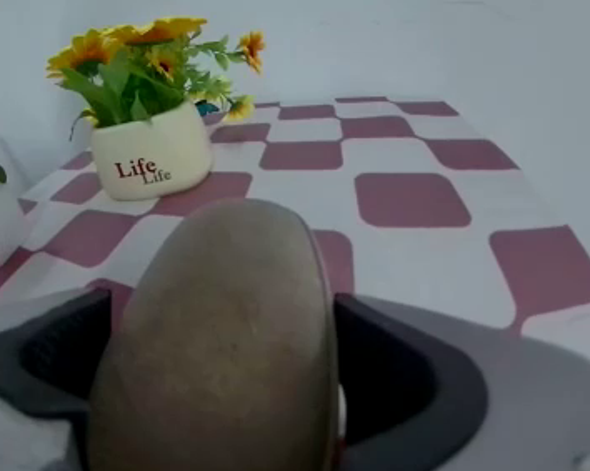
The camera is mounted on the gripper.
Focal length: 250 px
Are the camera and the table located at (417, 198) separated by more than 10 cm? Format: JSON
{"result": true}
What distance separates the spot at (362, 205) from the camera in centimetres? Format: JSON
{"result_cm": 19.3}
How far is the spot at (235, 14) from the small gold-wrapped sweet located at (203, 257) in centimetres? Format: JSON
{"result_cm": null}
